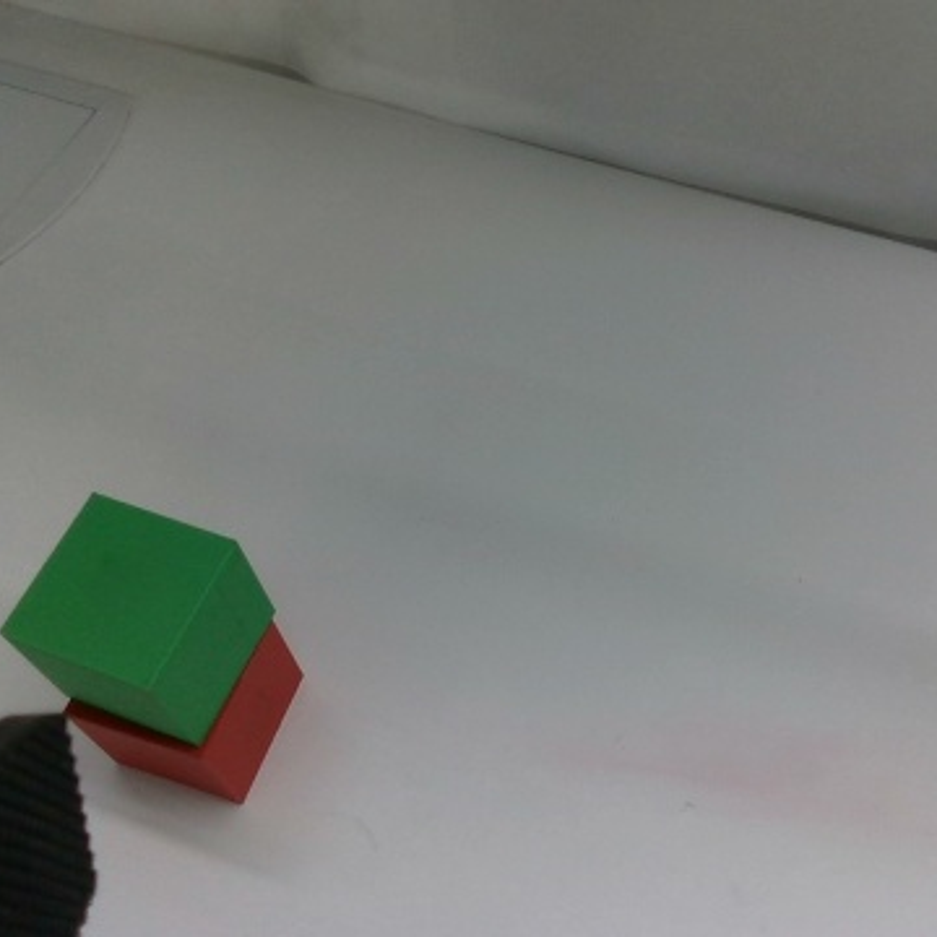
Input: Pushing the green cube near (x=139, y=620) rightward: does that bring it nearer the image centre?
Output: yes
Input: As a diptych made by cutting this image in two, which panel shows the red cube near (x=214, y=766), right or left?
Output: left
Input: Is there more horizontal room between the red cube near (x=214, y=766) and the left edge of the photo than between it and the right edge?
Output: no
